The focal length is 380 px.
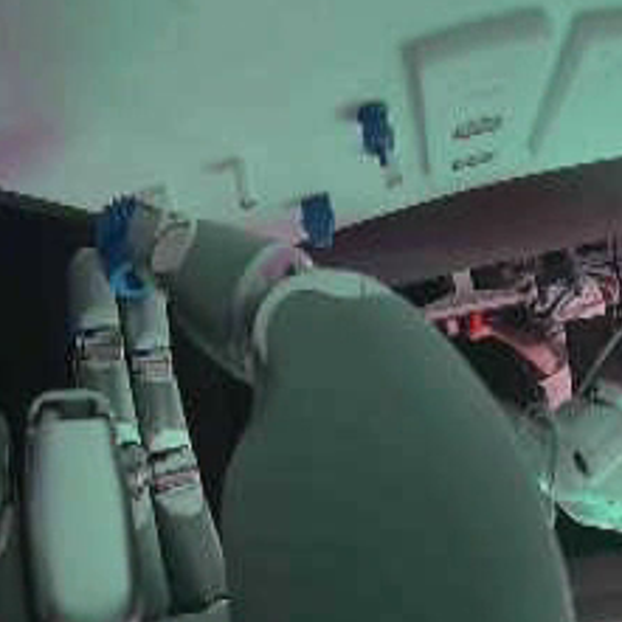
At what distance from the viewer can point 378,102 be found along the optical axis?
0.159m

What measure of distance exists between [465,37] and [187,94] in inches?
3.86

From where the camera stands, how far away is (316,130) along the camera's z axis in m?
0.171

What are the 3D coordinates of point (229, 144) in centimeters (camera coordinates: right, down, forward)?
(-3.4, -6.0, 16.3)

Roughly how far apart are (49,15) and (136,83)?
3.8 centimetres

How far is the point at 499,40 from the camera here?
119mm

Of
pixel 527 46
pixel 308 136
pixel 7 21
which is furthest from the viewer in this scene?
pixel 308 136

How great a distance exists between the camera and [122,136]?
0.132 m

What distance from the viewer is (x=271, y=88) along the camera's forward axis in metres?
0.136

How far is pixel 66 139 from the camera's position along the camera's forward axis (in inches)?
4.69

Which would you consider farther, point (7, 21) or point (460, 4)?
point (460, 4)

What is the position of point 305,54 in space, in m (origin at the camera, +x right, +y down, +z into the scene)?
(0.000, -0.070, 0.123)

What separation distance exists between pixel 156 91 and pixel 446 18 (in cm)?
9.8

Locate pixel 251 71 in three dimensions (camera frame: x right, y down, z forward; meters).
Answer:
(-0.018, -0.067, 0.124)

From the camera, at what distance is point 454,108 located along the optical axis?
15.8 centimetres

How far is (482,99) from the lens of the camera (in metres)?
0.152

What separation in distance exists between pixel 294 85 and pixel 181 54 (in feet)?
0.150

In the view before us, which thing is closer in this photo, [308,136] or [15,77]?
[15,77]

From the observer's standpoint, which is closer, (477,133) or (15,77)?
(15,77)

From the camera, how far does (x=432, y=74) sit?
0.134 m

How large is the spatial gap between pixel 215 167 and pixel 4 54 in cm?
10.9

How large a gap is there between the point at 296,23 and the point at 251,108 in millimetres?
42

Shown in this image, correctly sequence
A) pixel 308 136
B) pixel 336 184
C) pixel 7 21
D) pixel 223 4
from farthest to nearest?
pixel 336 184
pixel 308 136
pixel 223 4
pixel 7 21
